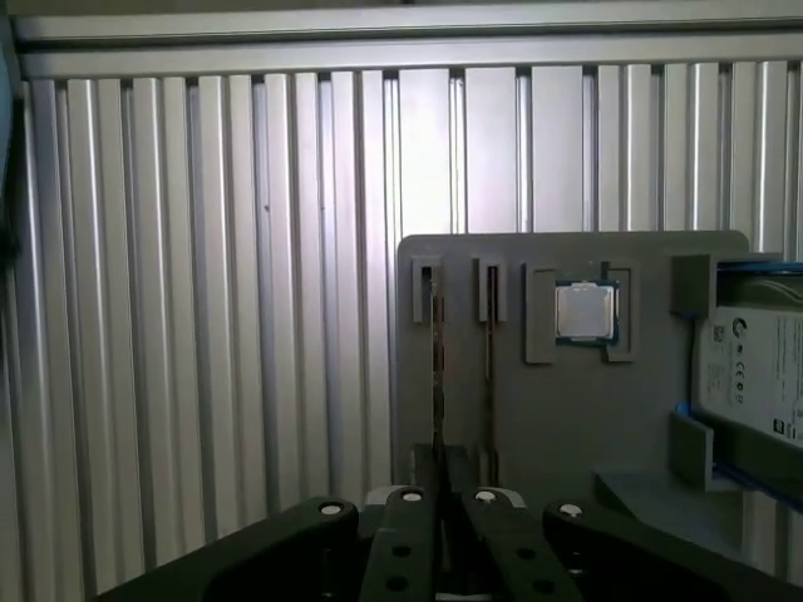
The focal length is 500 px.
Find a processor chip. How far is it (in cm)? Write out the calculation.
Location: (586, 304)
Edges: (587, 281), (587, 344)
Apparent size = 344 − 281 = 63 px
Actual size ≈ 3.6 cm
Depth = focal length × actual size ÷ apparent size = 500 × 3.6 ÷ 63 = 28.6 cm
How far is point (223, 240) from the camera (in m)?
0.298
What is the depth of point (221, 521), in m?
0.308
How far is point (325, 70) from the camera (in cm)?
29.2
